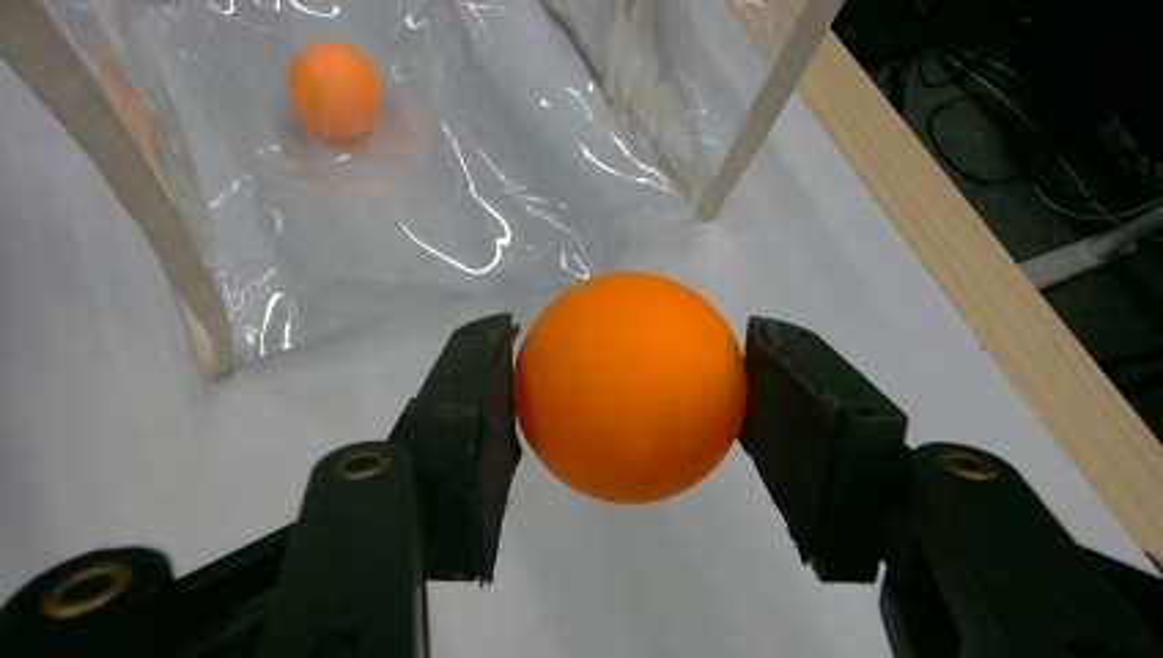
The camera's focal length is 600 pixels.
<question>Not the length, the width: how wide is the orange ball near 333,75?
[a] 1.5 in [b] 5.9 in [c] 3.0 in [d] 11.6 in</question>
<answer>[a]</answer>
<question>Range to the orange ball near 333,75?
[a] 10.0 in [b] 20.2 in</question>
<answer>[a]</answer>
